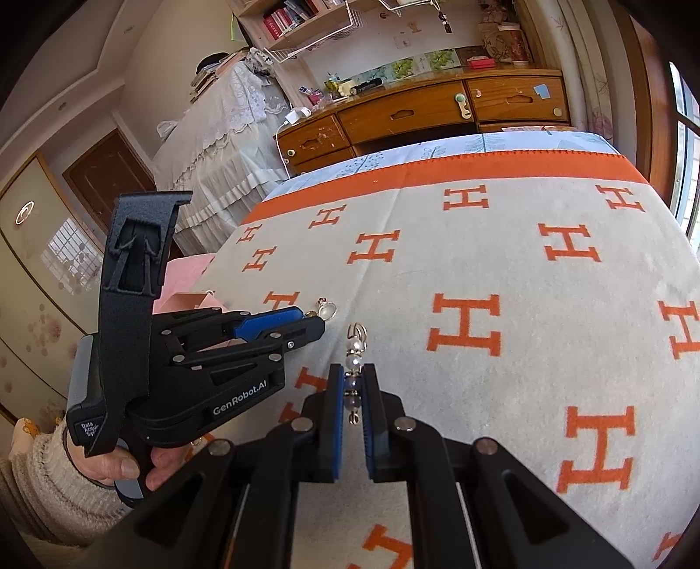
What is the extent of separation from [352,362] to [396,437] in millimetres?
54

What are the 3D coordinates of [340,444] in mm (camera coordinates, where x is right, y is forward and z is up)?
(-3, 76, -45)

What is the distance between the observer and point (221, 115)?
1.039 metres

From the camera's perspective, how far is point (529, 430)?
0.099 metres

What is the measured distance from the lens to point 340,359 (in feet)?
0.592

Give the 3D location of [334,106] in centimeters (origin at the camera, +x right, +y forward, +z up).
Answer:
(-6.4, 85.2, 77.1)

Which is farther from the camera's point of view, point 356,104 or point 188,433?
point 356,104

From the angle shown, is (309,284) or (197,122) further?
(197,122)

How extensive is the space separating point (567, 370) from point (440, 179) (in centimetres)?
24.8

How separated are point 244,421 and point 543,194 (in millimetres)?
327

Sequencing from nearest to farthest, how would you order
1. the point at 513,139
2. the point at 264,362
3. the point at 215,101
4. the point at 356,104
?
the point at 264,362 → the point at 513,139 → the point at 356,104 → the point at 215,101

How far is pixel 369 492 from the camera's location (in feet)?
0.375

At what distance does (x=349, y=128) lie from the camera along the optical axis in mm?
876

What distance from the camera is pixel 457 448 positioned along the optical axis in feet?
0.224

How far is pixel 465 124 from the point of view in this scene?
699mm

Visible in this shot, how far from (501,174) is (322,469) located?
30.8 centimetres

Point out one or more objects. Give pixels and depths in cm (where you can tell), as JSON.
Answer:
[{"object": "clear ring", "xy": [326, 310]}, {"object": "pink jewelry box", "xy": [193, 302], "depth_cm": 27.6}, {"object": "dresser", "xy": [420, 114], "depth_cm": 72.5}, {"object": "pearl earring", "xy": [355, 350], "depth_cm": 13.2}]

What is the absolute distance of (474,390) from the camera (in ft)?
0.418
